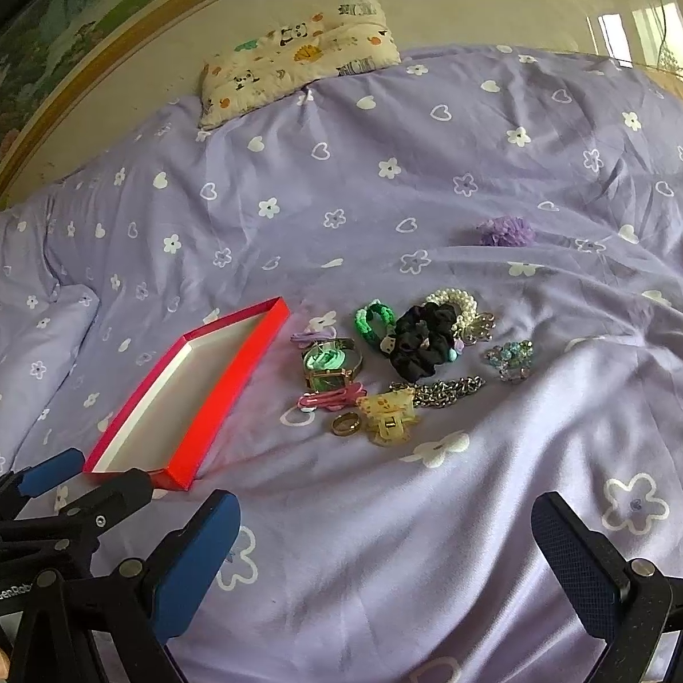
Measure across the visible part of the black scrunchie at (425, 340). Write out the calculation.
Actual size ~ 4.9 cm
Edge pixels: (394, 336), (453, 347)
Size in the image = sqrt((453 - 394)**2 + (347 - 336)**2) = 60 px
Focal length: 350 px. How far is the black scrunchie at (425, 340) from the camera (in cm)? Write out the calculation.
Depth = focal length * actual size / size in the image = 350 * 4.9 / 60 = 28.6 cm
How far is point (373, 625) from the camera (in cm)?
15.2
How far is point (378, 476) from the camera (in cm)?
19.4
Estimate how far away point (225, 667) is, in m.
0.144
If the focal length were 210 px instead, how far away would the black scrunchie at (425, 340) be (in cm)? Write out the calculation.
Depth = focal length * actual size / size in the image = 210 * 4.9 / 60 = 17.1 cm
